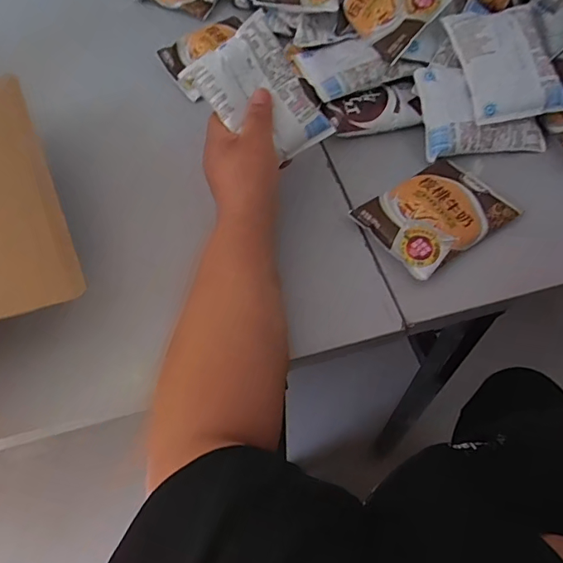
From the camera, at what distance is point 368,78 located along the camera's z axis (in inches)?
21.03

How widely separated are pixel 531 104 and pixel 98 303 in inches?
18.23

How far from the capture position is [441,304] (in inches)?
17.35

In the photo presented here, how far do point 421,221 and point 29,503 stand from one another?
1.08m

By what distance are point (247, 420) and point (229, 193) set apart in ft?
0.61

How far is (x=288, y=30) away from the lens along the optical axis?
612 millimetres

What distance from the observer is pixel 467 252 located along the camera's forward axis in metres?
0.46

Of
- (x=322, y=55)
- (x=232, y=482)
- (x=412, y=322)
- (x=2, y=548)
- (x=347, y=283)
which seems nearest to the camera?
(x=232, y=482)

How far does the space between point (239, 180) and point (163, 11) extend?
0.42 meters

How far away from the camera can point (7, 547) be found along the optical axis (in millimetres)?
1036

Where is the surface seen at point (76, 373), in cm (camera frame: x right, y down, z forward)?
(-18.3, 8.2, 42.6)

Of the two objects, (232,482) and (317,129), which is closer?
(232,482)

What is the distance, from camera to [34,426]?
409 mm

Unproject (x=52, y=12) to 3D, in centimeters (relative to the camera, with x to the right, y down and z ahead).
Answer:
(-39.7, -46.5, 83.5)

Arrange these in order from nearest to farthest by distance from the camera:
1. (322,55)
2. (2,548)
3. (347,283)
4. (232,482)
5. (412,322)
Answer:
1. (232,482)
2. (412,322)
3. (322,55)
4. (347,283)
5. (2,548)

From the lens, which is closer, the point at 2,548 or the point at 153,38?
the point at 153,38

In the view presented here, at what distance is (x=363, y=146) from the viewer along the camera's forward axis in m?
0.56

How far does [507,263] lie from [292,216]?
25.7 cm

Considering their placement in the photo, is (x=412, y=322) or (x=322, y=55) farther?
(x=322, y=55)

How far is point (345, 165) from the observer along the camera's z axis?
1.872 feet

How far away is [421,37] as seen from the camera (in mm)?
530

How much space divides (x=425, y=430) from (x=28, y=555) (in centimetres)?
90.8

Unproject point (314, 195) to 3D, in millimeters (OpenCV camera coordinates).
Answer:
(38, -102, 588)
